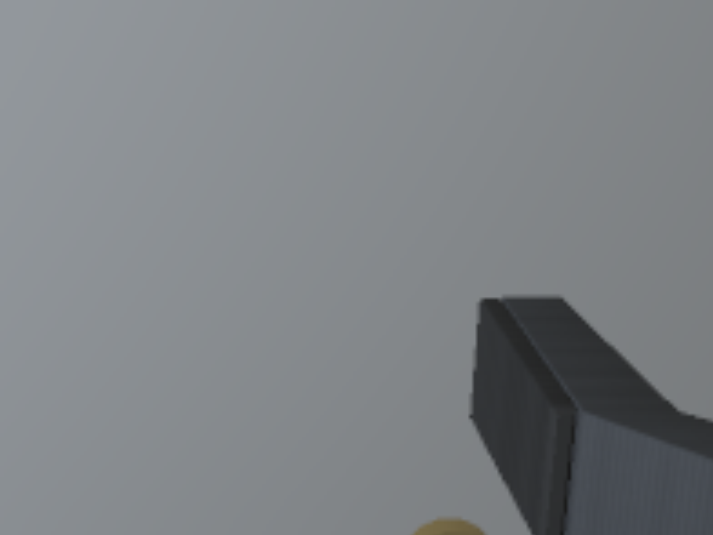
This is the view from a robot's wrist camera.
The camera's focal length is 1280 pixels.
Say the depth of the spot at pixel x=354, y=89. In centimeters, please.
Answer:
27 cm
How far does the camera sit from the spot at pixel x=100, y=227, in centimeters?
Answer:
26 cm
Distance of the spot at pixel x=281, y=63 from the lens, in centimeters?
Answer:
26 cm
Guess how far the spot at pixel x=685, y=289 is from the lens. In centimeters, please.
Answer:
35 cm
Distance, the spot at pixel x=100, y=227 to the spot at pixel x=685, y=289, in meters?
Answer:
0.16 m
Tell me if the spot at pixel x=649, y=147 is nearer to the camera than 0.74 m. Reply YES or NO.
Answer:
YES
